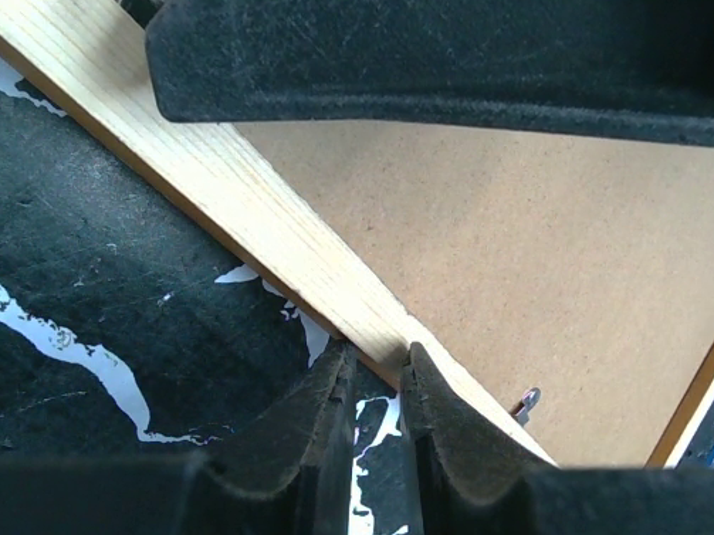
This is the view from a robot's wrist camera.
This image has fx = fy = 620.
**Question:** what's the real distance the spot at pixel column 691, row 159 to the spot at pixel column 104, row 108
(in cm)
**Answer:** 21.9

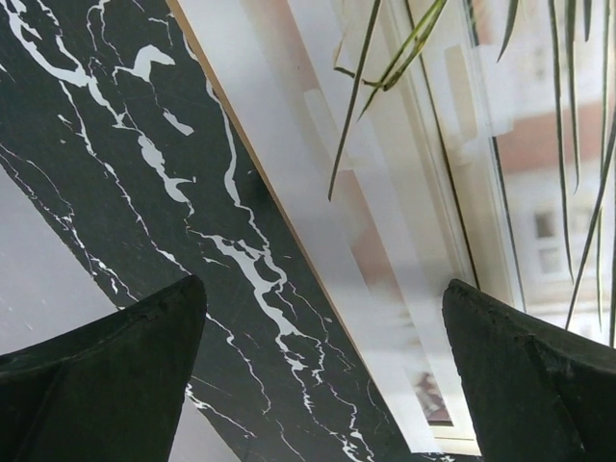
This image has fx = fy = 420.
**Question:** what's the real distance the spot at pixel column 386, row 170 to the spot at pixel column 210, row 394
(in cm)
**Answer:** 20.2

